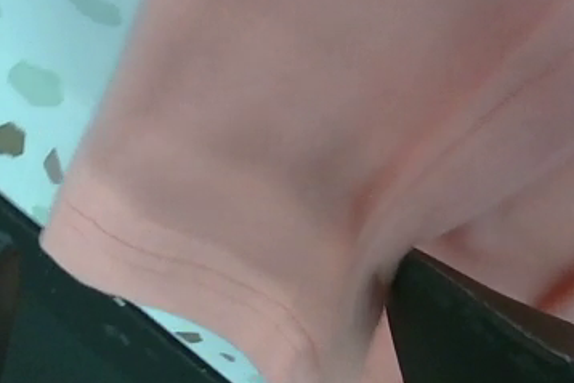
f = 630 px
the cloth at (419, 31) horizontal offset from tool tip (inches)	right 1.9
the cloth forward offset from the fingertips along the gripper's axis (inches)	1.3
